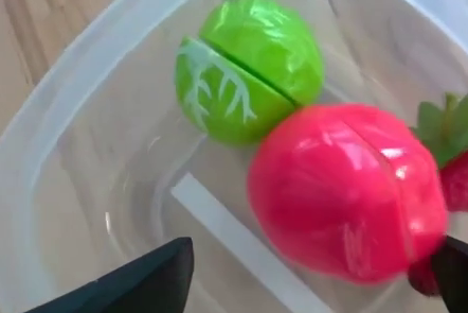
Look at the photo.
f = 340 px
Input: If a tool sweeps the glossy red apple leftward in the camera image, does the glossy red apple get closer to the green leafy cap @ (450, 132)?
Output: no
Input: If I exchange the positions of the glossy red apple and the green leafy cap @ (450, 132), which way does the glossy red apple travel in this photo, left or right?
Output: right
